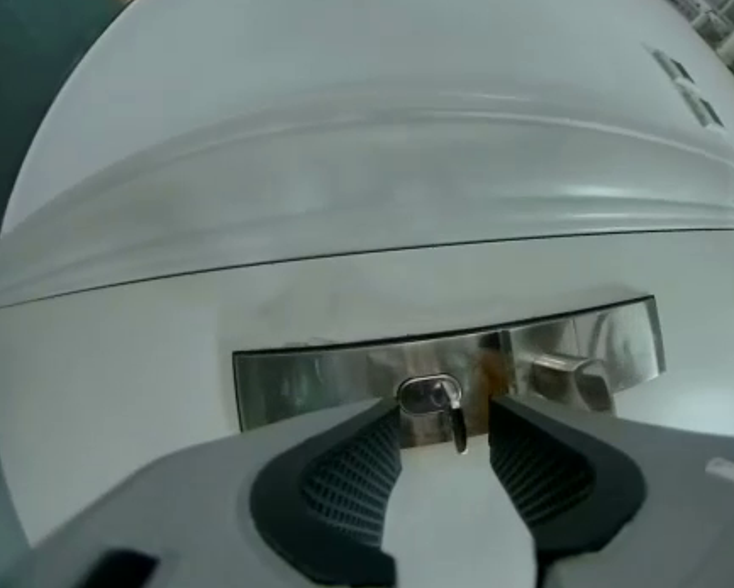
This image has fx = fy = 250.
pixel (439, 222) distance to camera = 0.170 meters
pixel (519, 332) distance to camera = 0.151 meters
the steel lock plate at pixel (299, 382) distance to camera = 0.164 meters
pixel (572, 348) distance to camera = 0.146 meters
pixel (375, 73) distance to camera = 0.198 meters
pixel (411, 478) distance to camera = 0.152 meters
